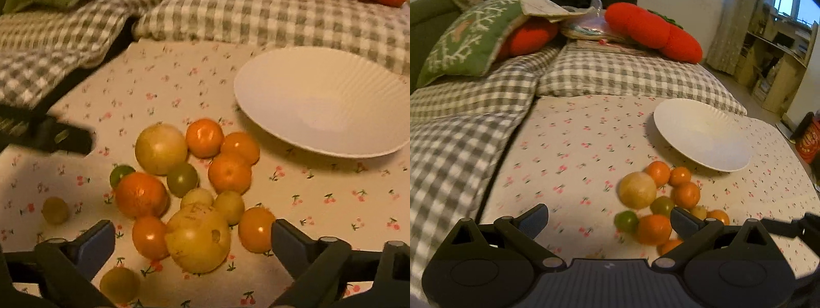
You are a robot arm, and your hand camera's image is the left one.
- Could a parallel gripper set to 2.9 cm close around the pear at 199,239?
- no
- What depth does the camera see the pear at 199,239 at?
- 20.9 cm.
